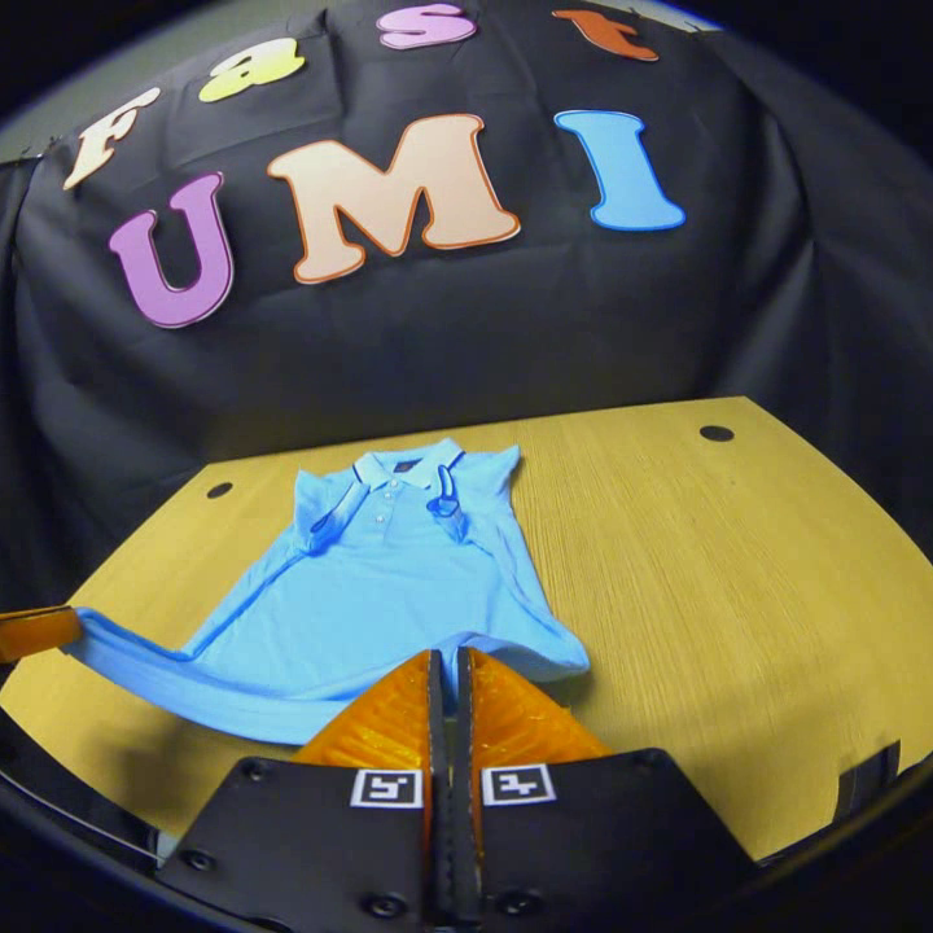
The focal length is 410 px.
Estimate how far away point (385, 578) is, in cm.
41.5
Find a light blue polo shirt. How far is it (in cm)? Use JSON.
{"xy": [390, 578], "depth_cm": 41.3}
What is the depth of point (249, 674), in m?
0.31
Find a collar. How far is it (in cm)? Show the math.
Pixel: (373, 468)
Opposite edges: (356, 477), (456, 459)
Size in the image = √((456 - 356)² + (477 - 459)²) = 102 px
True size ≈ 15.5 cm
Depth = focal length · true size / size in the image = 410 · 15.5 / 102 = 62.3 cm
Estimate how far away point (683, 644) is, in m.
0.27
